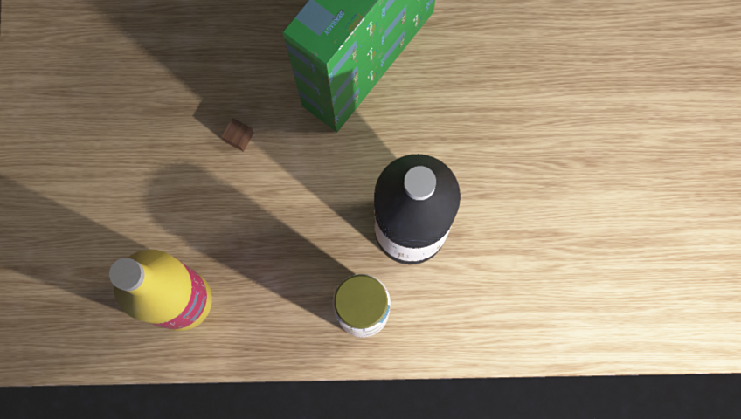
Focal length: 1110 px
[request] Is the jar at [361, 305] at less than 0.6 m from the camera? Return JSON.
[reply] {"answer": false}
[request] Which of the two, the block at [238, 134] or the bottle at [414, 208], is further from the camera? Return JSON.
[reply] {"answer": "block"}
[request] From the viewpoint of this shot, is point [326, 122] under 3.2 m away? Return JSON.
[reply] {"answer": true}
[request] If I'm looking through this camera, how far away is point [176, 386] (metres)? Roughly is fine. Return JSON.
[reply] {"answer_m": 2.0}
